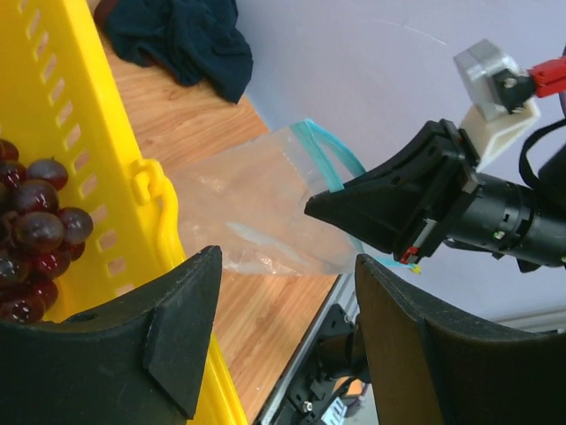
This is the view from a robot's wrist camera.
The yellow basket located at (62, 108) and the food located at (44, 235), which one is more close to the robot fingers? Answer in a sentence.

Between the yellow basket located at (62, 108) and the food located at (44, 235), the closer to the fingers is the food.

